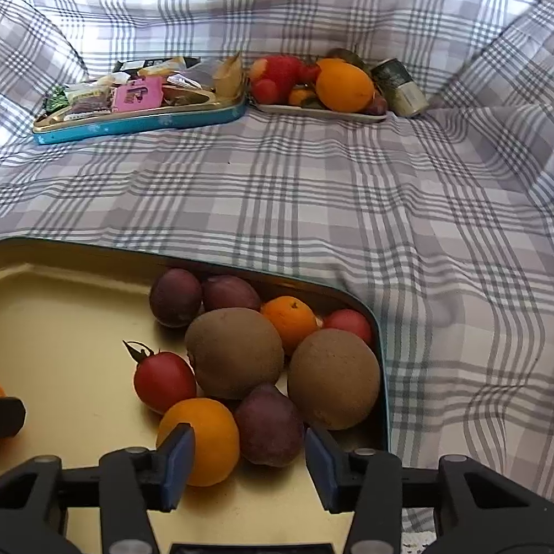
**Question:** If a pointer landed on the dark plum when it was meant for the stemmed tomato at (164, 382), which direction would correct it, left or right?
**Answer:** Left.

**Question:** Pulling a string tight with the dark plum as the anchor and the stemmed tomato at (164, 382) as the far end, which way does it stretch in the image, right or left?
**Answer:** Left.

